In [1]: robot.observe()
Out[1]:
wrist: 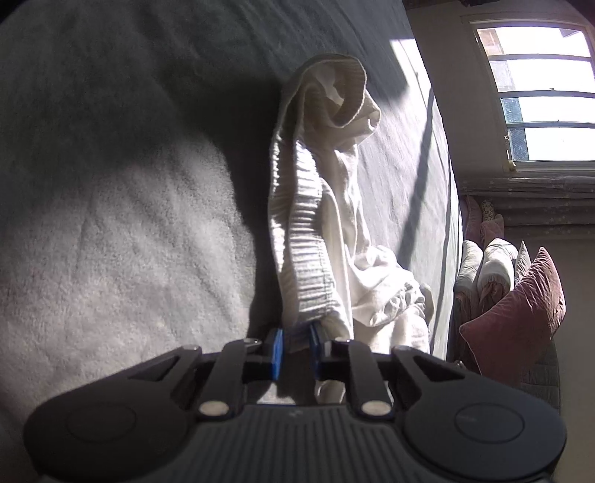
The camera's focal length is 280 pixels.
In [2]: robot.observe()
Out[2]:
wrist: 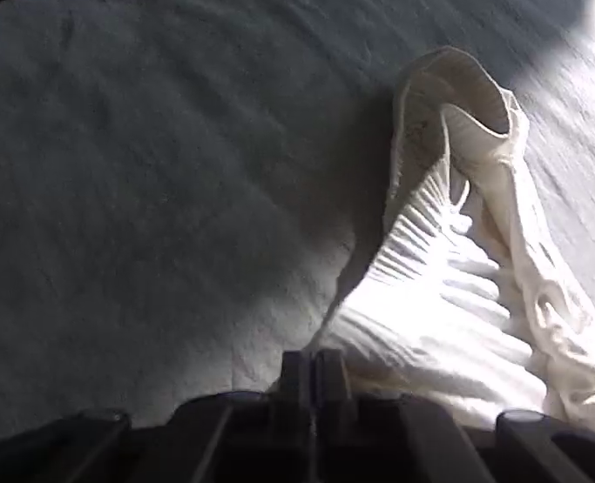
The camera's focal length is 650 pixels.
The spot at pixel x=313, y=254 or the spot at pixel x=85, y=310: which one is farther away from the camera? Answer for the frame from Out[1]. spot at pixel x=313, y=254
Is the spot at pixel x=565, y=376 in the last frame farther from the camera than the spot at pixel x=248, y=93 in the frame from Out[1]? yes
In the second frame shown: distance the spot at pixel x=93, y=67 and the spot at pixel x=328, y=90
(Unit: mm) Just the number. 106
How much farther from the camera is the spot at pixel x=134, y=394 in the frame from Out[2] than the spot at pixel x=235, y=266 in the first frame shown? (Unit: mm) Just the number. 38
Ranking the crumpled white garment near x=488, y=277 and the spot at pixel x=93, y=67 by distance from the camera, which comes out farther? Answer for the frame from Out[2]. crumpled white garment near x=488, y=277
